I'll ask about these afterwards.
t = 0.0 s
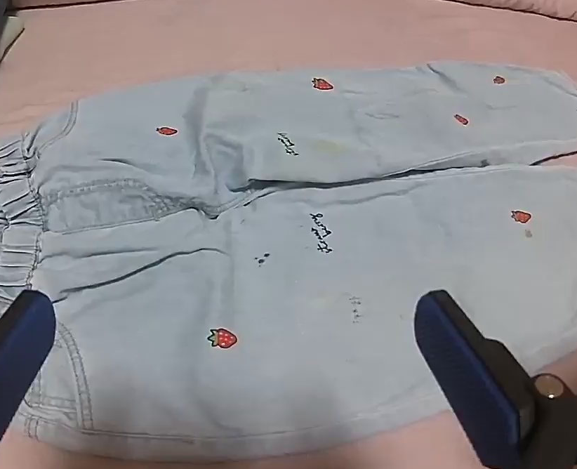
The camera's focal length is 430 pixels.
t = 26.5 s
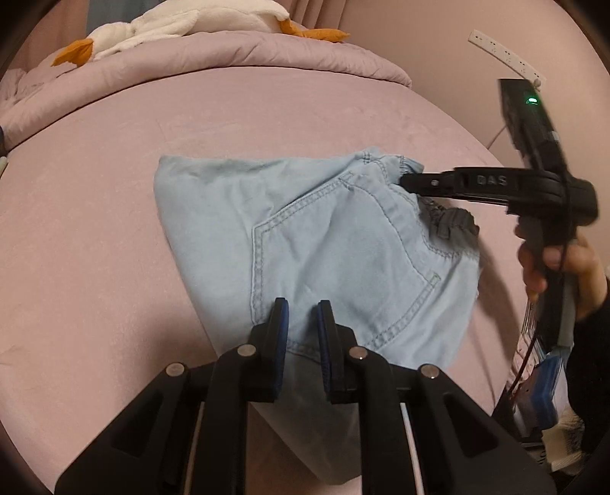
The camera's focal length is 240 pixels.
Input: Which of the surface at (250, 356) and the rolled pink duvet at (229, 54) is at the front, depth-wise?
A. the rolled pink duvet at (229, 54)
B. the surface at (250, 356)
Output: B
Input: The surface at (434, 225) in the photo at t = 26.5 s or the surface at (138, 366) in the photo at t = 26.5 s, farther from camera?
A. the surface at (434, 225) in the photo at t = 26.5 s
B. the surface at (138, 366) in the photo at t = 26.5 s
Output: A
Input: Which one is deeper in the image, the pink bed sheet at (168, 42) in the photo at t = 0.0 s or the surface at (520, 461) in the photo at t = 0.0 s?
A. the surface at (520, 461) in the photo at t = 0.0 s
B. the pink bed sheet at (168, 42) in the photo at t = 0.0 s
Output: B
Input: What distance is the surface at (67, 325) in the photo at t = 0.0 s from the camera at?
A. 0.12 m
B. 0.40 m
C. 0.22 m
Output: C
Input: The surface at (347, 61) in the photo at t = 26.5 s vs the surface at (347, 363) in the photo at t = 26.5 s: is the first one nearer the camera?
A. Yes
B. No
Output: B
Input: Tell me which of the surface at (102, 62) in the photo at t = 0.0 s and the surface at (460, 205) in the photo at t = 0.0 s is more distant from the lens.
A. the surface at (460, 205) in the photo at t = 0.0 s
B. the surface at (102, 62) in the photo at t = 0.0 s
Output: B
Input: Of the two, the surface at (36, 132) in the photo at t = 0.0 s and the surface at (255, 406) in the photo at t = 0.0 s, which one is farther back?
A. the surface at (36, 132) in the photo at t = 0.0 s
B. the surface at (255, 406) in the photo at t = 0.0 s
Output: A
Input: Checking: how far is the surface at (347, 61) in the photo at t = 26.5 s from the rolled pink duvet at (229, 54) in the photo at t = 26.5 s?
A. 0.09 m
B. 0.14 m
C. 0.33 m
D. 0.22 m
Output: C
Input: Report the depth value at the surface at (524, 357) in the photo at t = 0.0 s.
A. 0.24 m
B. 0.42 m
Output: A
